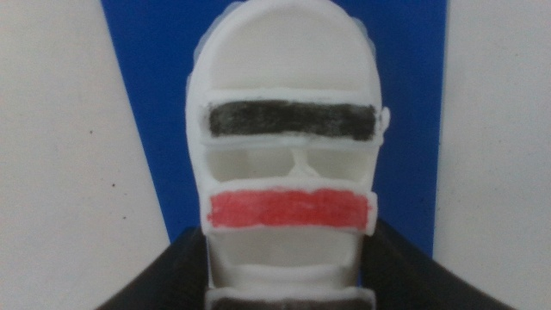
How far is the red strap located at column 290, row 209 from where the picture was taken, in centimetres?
8.9 centimetres
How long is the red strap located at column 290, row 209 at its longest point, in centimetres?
3.9 centimetres
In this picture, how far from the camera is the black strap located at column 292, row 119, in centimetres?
9.1 centimetres
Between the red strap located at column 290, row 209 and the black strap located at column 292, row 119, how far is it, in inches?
0.8 inches
